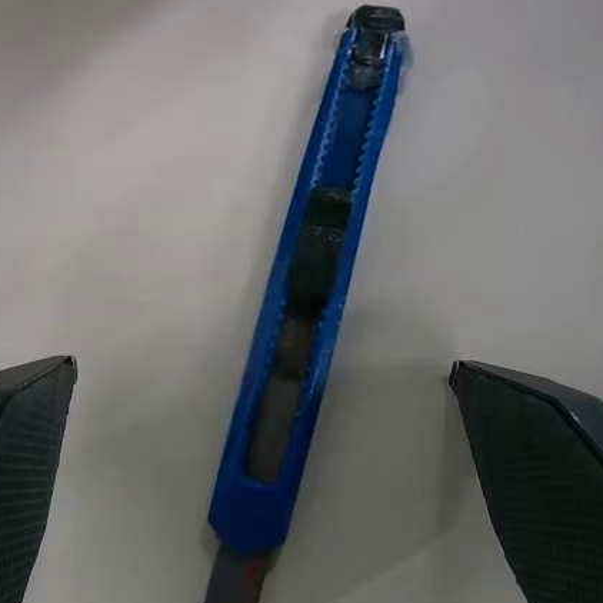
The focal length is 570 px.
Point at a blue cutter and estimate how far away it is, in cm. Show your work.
Position in the image: (289, 363)
Edge pixels: (256, 329), (332, 348)
Size in pixels = √((332 - 256)² + (348 - 329)²) = 78 px
Real size ≈ 1.4 cm
Depth = focal length × real size / size in pixels = 570 × 1.4 / 78 = 10.2 cm
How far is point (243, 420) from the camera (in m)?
0.10
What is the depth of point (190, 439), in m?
0.10
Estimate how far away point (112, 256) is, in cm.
11.4
